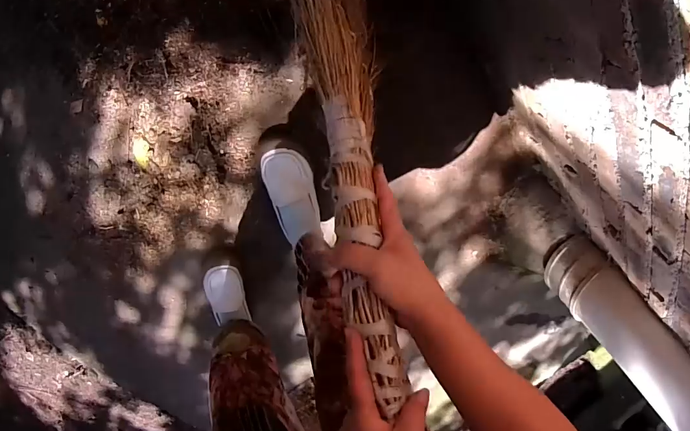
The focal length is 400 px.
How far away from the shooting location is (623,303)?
59.4 cm

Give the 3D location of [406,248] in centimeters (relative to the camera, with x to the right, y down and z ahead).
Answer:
(5.5, 3.0, 35.6)

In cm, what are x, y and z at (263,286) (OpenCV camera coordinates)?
(-19.5, 16.0, 91.9)

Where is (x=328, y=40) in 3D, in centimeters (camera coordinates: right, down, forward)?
(-2.6, -18.4, 39.6)

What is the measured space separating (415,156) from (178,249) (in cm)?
54.3

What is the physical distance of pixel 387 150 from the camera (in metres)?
0.794

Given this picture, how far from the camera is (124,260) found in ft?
2.597

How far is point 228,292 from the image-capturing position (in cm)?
83.4

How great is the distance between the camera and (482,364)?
301mm

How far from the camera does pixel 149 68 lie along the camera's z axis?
2.001ft

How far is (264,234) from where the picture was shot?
84.0 centimetres

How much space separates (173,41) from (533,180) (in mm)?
793

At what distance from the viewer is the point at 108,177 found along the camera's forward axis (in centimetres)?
70.3

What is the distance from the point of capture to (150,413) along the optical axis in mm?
1175

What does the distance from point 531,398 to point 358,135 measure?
29.5 cm
